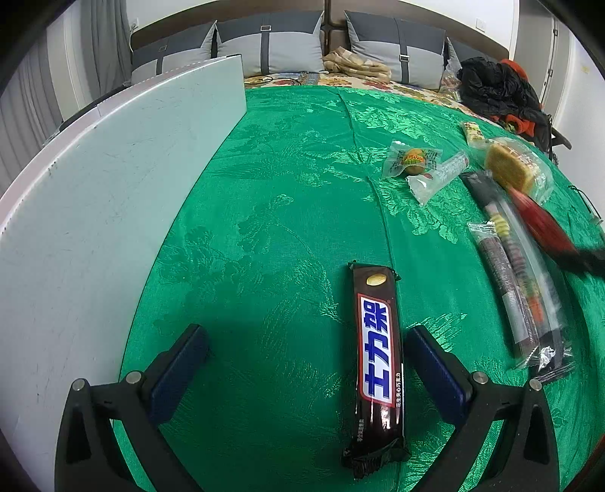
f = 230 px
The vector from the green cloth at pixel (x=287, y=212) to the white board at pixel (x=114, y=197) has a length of 11.8 centimetres.
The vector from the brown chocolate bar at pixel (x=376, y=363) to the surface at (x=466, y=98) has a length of 137.6 centimetres.
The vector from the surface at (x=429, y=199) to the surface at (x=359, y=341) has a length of 14.8 centimetres.
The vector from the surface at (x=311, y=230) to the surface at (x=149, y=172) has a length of 11.9 centimetres.
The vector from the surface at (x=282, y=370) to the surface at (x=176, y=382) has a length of 5.0 centimetres.
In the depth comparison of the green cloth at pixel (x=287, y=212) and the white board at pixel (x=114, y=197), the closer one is the white board.
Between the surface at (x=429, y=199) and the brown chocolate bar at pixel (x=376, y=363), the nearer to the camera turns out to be the brown chocolate bar at pixel (x=376, y=363).
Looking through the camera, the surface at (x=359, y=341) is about 9.6 centimetres away.
